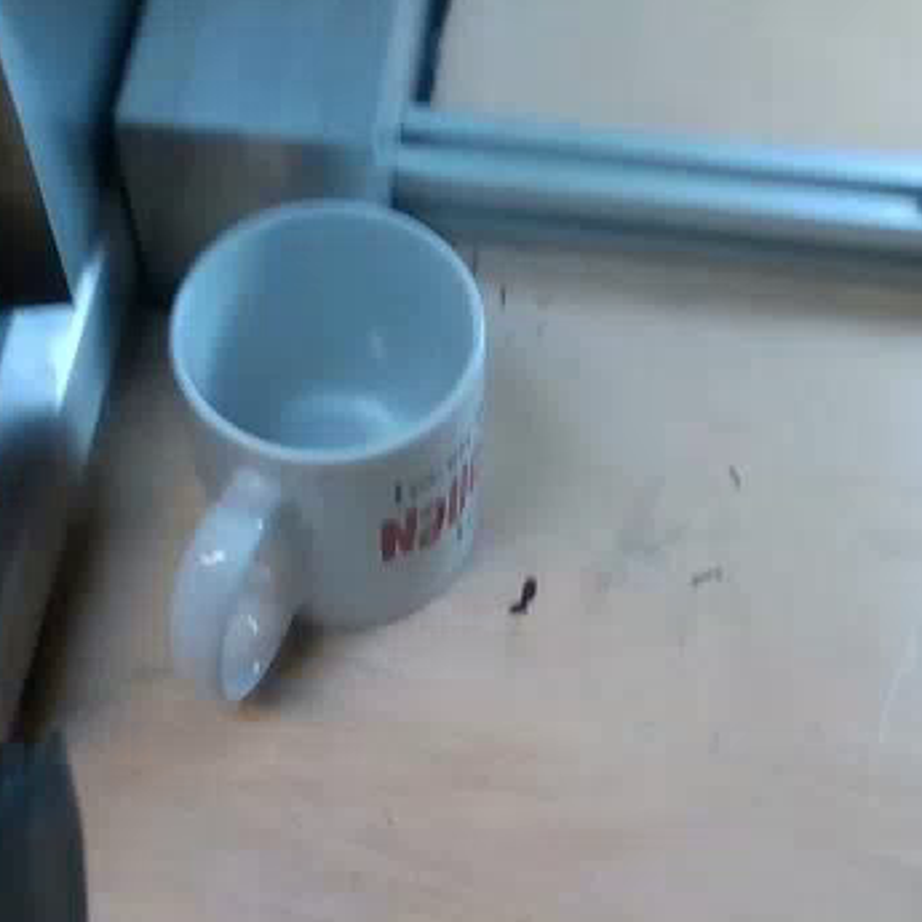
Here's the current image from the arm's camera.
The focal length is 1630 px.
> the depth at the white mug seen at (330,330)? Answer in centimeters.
46.9 cm.
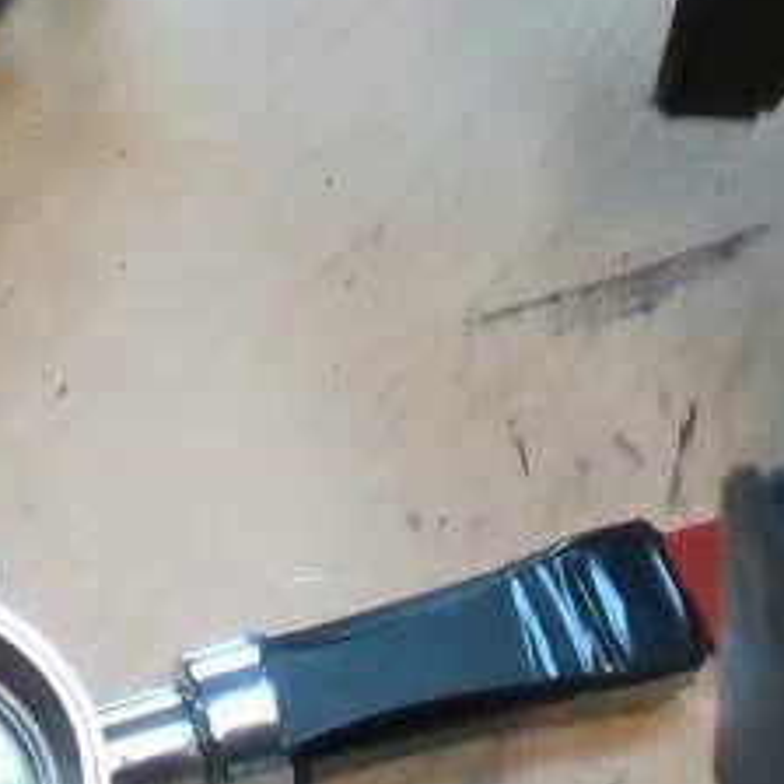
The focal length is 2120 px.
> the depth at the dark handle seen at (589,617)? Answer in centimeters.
33.6 cm.
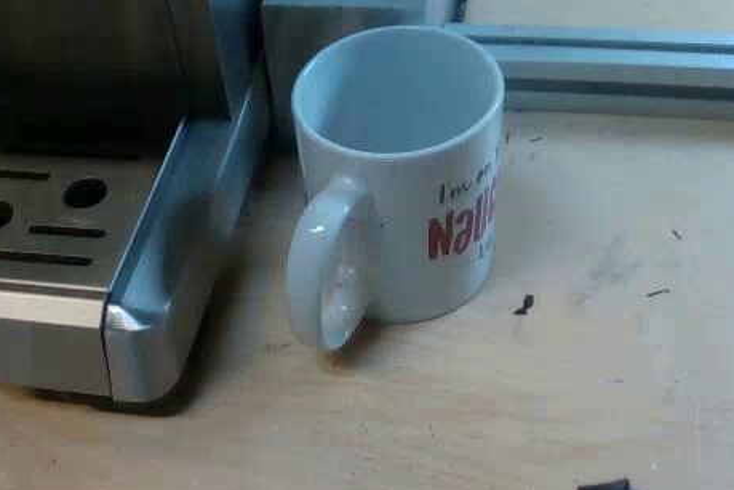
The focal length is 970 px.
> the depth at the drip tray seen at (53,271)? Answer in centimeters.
39.3 cm.
